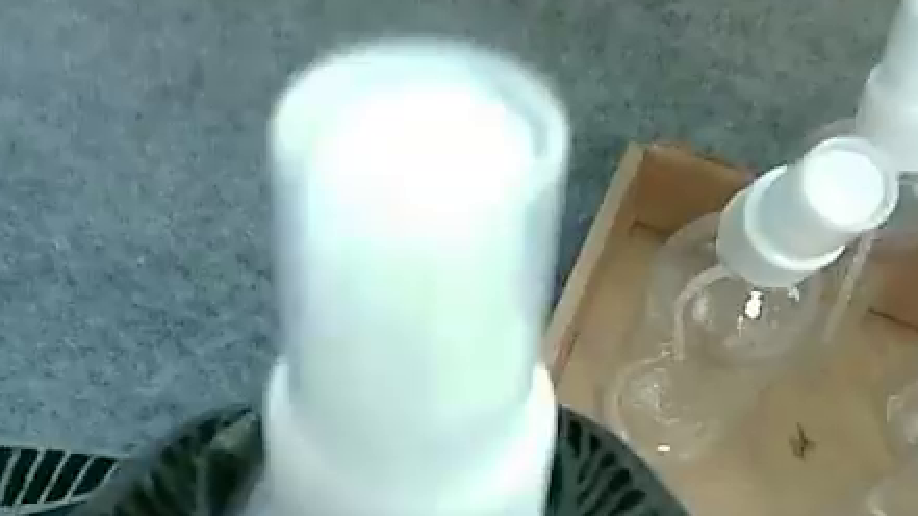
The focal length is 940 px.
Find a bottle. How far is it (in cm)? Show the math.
Position in the image: (733, 300)
Edges: (672, 237), (808, 336)
Span in pixels = √((808 - 672)² + (336 - 237)²) = 168 px
True span ≈ 4.0 cm
Distance = focal length × true span / span in pixels = 940 × 4.0 / 168 = 22.4 cm
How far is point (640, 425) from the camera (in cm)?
29.5
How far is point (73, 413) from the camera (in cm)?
30.0
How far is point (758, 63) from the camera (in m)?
0.376
